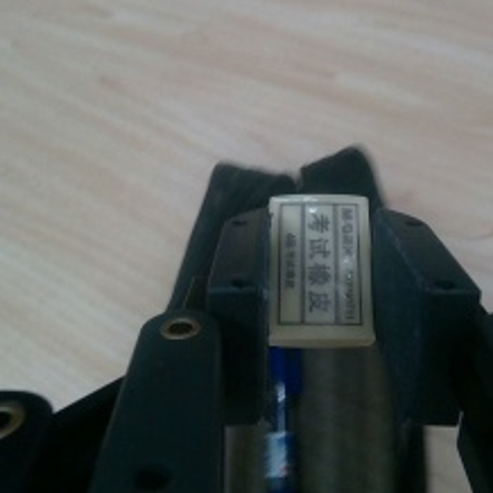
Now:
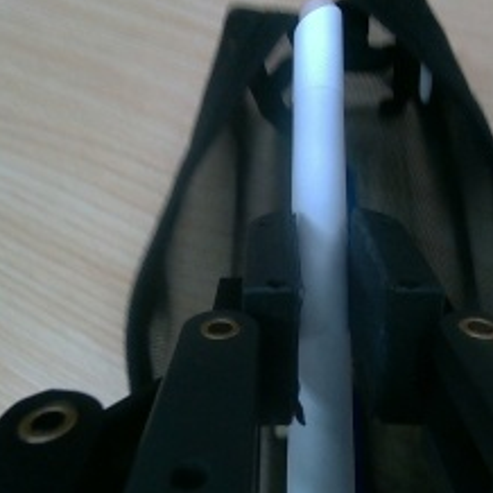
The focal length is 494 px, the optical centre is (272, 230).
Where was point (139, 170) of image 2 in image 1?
[130, 273]
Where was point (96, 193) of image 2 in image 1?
[91, 290]
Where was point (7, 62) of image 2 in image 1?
[20, 158]
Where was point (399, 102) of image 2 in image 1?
hidden
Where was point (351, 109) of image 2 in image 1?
hidden
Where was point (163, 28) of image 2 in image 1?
[161, 141]
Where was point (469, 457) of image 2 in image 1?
on the gripper
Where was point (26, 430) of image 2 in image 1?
on the gripper
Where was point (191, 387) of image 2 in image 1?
on the gripper
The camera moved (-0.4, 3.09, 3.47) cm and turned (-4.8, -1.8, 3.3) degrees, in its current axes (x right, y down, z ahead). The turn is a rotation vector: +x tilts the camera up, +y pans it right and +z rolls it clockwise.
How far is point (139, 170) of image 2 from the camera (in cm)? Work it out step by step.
In image 1: (130, 273)
Lens distortion: small
With the camera's turn undone = (130, 273) rotated by (4.8, 1.8, -3.3) degrees = (149, 239)
Shift in y = 239 - 170 = 69 px
Pixels from centre = 239 - 230 = 9 px
Depth = (focal length * move down - pixels from centre * move ahead) / shift = (494 * 3.09 - 9 * 3.47) / 69 = (1526.46 - 31.23) / 69 = 1495.23 / 69 = 21.7 cm
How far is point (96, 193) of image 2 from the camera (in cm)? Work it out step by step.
In image 1: (91, 290)
Lens distortion: small
With the camera's turn undone = (91, 290) rotated by (4.8, 1.8, -3.3) degrees = (112, 258)
Shift in y = 258 - 193 = 65 px
Pixels from centre = 258 - 230 = 28 px
Depth = (focal length * move down - pixels from centre * move ahead) / shift = (494 * 3.09 - 28 * 3.47) / 65 = (1526.46 - 97.16) / 65 = 1429.3 / 65 = 22.0 cm
